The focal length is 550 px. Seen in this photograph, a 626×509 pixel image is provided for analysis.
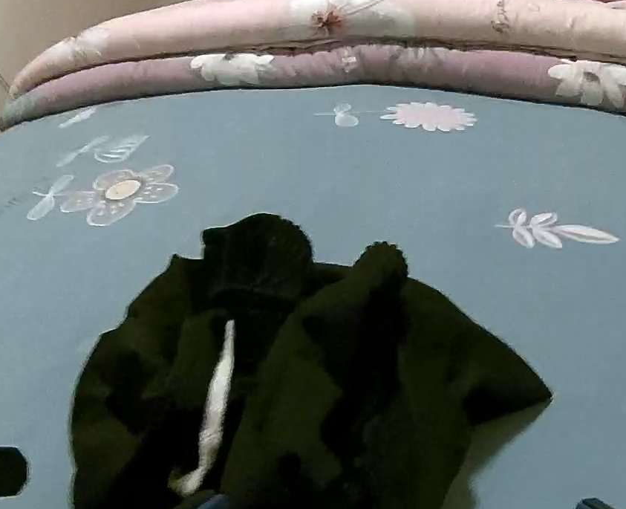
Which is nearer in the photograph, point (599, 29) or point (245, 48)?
point (599, 29)

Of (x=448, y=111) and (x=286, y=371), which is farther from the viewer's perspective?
(x=448, y=111)

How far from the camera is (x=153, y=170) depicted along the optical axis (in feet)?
2.59

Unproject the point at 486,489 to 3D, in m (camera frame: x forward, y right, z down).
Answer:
(0.289, 0.099, 0.134)

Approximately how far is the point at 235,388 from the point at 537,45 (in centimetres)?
93.6

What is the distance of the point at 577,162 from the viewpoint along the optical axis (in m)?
0.69

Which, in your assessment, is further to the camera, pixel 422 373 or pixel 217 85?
pixel 217 85

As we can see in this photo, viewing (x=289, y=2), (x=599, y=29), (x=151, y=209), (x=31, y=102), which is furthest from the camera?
(x=31, y=102)

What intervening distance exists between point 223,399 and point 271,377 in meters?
0.03

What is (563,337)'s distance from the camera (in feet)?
1.29

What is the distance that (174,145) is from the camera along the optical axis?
0.87 m

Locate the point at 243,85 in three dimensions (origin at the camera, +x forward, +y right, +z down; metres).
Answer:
(1.158, -0.157, -0.365)

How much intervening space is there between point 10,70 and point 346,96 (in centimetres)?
168.3

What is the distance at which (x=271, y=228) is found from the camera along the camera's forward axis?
0.33m

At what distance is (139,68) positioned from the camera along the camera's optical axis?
1.23 m

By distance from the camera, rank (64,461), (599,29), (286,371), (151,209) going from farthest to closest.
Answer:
(599,29) > (151,209) > (64,461) > (286,371)

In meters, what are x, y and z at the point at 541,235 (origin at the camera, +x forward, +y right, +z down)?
(0.528, 0.227, -0.025)

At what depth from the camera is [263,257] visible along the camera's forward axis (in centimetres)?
32.5

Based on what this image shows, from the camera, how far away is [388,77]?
106.1 centimetres

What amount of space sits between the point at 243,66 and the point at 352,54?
9.25 inches

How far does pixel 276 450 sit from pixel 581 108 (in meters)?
0.93

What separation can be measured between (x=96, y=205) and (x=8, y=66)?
1.73m

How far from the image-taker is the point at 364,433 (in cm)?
25.4
